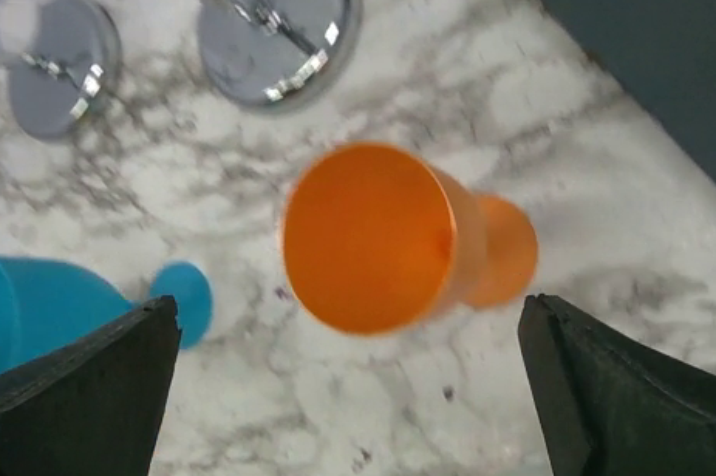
<question>how far is the orange goblet at (376, 241) in front of gripper along the direction its pointing
(Unit: cm) A rough figure will do. Write numbers in words.</question>
<answer>Twelve centimetres.</answer>
